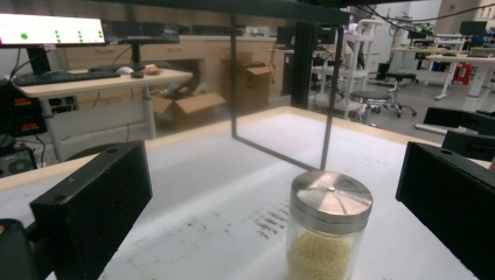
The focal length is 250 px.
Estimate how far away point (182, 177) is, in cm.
35.9
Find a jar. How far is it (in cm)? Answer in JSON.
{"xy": [328, 230], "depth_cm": 14.2}
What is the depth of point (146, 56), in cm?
234.2
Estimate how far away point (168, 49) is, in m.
2.460
